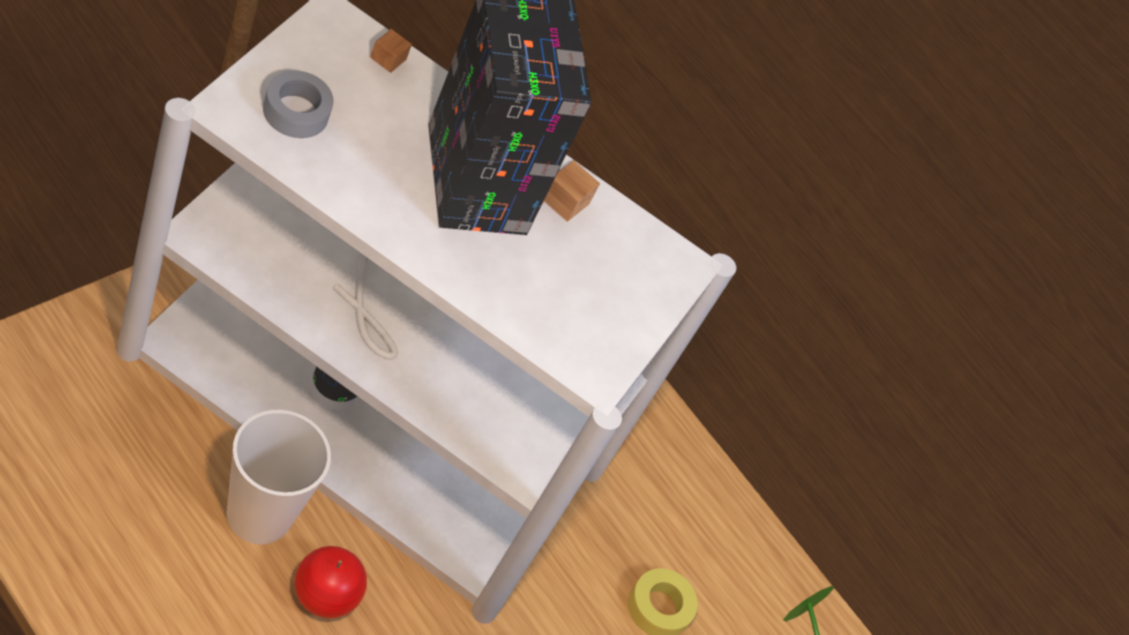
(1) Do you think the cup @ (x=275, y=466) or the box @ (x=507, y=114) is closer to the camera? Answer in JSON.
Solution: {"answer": "box"}
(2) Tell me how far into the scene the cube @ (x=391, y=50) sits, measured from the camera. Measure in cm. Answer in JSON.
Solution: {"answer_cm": 141}
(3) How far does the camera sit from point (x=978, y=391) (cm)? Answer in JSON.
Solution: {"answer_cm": 281}
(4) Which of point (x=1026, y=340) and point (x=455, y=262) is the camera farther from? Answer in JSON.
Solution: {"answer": "point (x=1026, y=340)"}
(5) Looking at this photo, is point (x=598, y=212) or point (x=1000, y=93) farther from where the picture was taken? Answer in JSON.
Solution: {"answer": "point (x=1000, y=93)"}
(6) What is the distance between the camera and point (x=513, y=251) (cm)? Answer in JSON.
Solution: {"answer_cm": 136}
